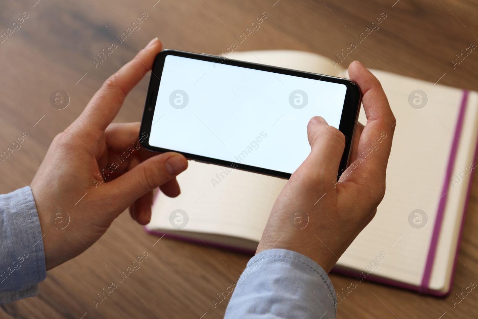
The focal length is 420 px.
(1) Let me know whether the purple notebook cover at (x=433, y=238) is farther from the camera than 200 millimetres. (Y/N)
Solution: Y
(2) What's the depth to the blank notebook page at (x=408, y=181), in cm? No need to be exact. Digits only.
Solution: 35
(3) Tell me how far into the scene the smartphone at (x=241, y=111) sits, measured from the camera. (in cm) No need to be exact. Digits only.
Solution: 32
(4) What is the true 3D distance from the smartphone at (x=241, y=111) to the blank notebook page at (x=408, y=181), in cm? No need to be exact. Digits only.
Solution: 15
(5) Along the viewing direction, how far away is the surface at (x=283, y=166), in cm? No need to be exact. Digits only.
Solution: 31
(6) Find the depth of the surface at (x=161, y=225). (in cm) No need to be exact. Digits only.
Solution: 36
